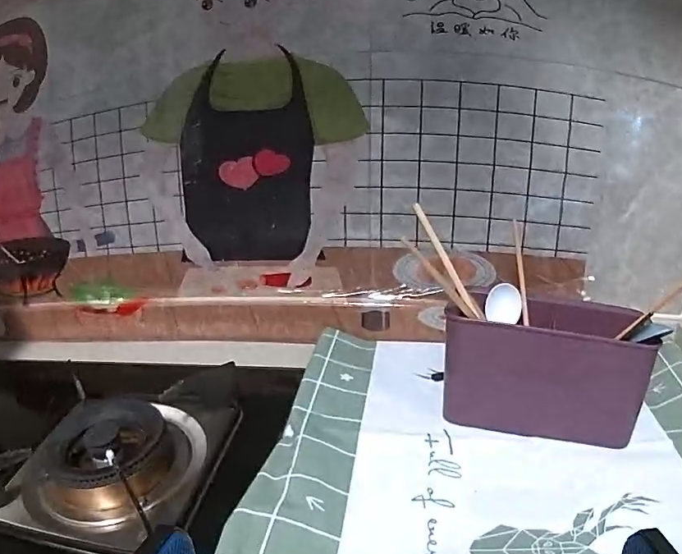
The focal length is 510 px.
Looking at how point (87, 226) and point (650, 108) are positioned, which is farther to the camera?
point (87, 226)

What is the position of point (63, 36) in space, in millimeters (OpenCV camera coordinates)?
(-375, -339, 552)

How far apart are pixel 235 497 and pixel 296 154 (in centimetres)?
36.9

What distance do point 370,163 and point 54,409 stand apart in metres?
0.447

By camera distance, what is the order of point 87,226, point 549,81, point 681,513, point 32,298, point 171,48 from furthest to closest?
point 32,298
point 87,226
point 171,48
point 549,81
point 681,513

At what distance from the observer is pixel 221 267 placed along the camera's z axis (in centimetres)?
62.0

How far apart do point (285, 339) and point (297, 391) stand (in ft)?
0.469

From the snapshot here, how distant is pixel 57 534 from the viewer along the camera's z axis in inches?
12.08

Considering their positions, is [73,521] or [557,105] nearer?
[73,521]

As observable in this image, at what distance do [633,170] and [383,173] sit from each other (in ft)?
0.935

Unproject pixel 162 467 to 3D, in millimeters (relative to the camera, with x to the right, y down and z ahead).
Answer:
(-150, 147, 374)

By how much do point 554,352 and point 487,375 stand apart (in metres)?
0.062

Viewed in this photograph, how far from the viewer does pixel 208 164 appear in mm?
581

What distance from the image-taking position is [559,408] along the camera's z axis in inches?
15.66

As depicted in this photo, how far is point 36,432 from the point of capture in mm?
454

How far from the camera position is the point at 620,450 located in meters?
0.385

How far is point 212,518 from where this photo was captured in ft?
1.096

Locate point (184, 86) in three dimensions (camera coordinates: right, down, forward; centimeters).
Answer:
(-18.8, -23.2, 55.5)

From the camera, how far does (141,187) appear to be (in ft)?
1.975

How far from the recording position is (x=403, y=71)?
51.6 centimetres

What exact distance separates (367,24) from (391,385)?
15.35 inches

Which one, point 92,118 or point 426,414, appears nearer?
point 426,414

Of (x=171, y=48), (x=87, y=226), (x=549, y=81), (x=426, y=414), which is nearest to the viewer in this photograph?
(x=426, y=414)
